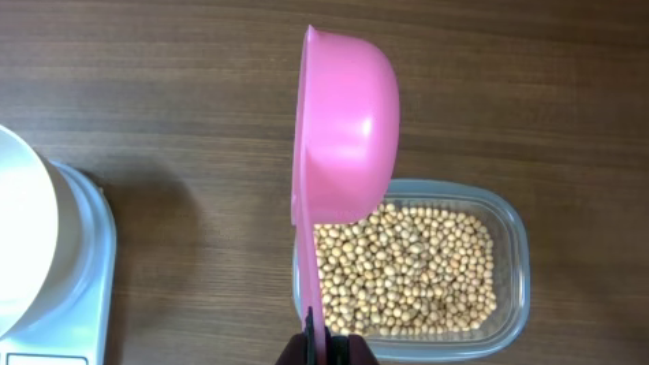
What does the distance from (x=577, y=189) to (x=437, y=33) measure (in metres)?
0.187

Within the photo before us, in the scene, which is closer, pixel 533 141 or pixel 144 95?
pixel 533 141

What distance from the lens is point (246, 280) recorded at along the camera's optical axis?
37.4 cm

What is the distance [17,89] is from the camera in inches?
16.71

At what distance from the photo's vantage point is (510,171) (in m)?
0.384

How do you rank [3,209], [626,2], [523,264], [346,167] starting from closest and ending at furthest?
[346,167] < [523,264] < [3,209] < [626,2]

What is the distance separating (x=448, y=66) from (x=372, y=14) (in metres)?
0.088

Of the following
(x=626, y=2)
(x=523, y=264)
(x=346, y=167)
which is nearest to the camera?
(x=346, y=167)

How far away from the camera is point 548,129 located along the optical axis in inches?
15.40

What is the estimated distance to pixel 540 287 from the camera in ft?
1.186

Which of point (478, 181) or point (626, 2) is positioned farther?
point (626, 2)

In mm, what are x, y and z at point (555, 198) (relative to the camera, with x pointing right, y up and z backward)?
(199, -14, -377)

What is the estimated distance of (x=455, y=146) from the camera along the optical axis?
0.392 m

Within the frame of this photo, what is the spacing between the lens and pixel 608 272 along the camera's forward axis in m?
0.362

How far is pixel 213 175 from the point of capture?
1.300 feet

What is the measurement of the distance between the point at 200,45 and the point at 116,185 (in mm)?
151

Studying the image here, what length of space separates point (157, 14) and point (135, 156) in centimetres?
14.4

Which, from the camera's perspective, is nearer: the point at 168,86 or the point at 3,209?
the point at 3,209

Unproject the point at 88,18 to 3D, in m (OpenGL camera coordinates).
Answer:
(-0.232, 0.161, -0.438)

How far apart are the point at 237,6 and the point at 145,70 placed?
10.7 cm

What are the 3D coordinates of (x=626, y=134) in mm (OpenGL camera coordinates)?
(267, 42, -387)

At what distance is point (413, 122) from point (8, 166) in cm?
33.1

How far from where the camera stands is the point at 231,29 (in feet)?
1.402
